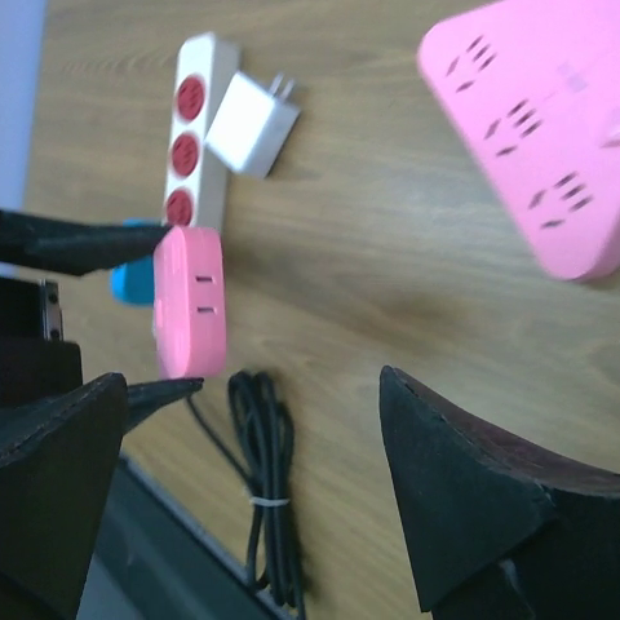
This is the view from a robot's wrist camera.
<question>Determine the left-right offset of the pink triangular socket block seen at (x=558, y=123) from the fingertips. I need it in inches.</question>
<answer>Compared with the fingertips, the pink triangular socket block seen at (x=558, y=123) sits off to the side by 5.2 in to the right.</answer>
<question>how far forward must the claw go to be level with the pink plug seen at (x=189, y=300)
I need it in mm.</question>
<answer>The pink plug seen at (x=189, y=300) lies ahead of the gripper tips, along the gripper axis, by 54 mm.</answer>
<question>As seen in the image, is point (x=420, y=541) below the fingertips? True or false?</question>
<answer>True.</answer>
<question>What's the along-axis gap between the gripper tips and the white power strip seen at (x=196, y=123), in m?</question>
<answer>The white power strip seen at (x=196, y=123) lies ahead of the gripper tips, along the gripper axis, by 0.295 m.</answer>
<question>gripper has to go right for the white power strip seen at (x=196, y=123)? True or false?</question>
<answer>false</answer>
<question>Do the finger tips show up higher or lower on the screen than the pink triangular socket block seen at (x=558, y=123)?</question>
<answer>The finger tips are lower in the 2D image.</answer>
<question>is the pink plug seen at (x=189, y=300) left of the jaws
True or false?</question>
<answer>true</answer>
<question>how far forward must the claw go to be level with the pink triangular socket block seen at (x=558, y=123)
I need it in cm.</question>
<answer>The approach depth from the fingertips to the pink triangular socket block seen at (x=558, y=123) is about 12.2 cm.</answer>
